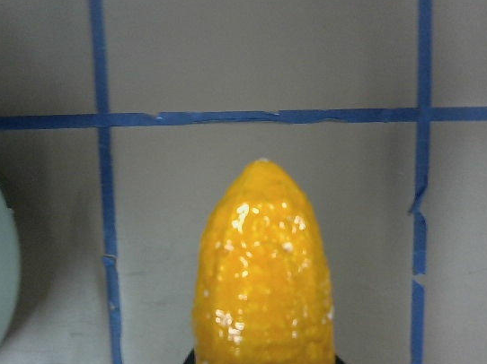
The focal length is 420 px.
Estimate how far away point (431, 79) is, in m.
0.298
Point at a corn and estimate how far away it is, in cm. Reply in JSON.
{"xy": [262, 313], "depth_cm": 11.2}
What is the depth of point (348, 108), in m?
0.304
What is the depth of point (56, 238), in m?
0.327
